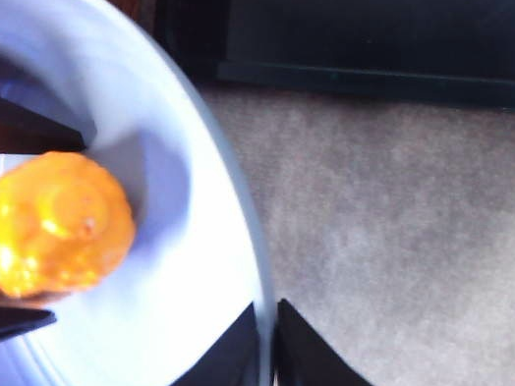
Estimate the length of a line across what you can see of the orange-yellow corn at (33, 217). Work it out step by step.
Actual size ~ 4.0 cm
Opposite edges: (0, 178), (90, 286)
Size in pixels = sqrt((90 - 0)**2 + (286 - 178)**2) = 141 px
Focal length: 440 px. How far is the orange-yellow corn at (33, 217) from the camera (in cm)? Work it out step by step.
Depth = focal length * actual size / size in pixels = 440 * 4.0 / 141 = 12.5 cm
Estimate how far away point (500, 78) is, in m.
0.16
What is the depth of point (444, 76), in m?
0.17
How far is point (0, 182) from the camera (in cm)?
12.7
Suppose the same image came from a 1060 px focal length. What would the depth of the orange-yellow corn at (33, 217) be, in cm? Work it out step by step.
Depth = focal length * actual size / size in pixels = 1060 * 4.0 / 141 = 30.1 cm
